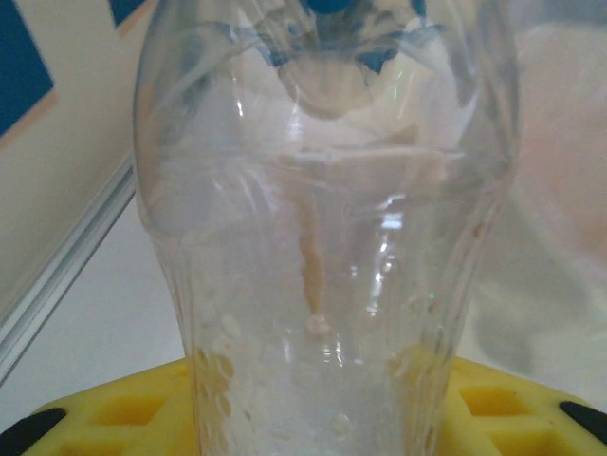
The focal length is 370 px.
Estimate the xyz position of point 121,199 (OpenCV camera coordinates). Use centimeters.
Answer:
(-22.9, -3.5, 46.7)

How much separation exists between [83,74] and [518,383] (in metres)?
0.457

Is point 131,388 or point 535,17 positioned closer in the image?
point 131,388

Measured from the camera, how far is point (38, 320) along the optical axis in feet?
1.240

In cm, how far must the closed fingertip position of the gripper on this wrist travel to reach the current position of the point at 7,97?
35.9

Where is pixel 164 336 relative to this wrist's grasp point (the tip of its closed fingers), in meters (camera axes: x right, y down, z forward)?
(-0.148, 0.080, 0.296)

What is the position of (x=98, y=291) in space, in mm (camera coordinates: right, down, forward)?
(-223, 69, 401)

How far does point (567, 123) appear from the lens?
31.2 cm

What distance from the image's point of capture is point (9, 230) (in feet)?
1.183

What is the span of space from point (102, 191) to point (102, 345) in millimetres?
201

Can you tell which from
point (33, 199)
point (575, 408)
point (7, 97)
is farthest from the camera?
point (33, 199)

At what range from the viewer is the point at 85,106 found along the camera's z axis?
0.407 meters

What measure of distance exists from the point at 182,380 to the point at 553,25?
0.314m

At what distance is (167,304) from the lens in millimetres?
407

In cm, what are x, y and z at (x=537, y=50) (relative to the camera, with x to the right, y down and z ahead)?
(16.7, -12.7, 26.5)

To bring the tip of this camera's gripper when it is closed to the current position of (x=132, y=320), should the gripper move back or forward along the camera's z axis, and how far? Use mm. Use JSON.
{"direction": "forward", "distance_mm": 298}

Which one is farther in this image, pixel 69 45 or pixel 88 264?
pixel 88 264

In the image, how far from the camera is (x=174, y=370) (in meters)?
0.078

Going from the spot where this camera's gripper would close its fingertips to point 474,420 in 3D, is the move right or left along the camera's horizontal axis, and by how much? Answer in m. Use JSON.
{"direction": "right", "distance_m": 0.026}

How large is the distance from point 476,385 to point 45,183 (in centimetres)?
44.6

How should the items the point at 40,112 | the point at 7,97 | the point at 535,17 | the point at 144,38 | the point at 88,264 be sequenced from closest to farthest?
the point at 535,17
the point at 7,97
the point at 40,112
the point at 88,264
the point at 144,38

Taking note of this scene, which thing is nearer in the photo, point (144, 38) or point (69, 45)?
point (69, 45)

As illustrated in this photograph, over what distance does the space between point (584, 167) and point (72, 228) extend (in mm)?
537

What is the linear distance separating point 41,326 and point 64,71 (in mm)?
254

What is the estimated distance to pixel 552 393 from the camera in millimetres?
67

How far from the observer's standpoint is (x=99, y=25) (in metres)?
0.382

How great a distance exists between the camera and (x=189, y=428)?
0.065 meters
